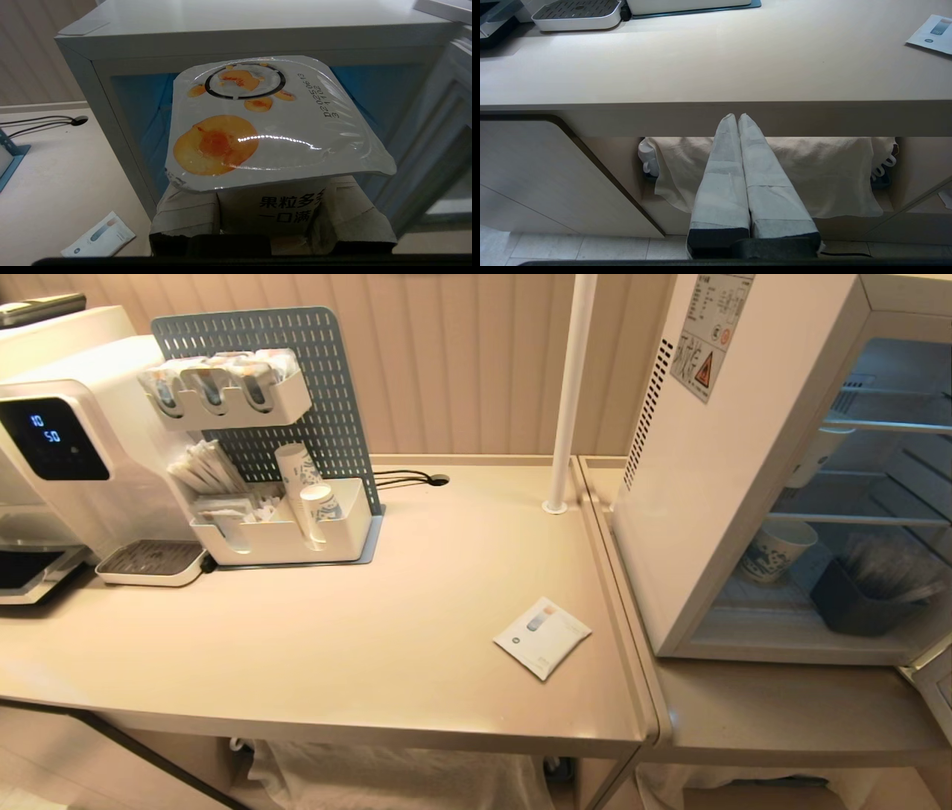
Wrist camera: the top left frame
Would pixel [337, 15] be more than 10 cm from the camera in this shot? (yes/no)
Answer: yes
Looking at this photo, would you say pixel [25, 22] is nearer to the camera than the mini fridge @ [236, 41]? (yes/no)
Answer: no
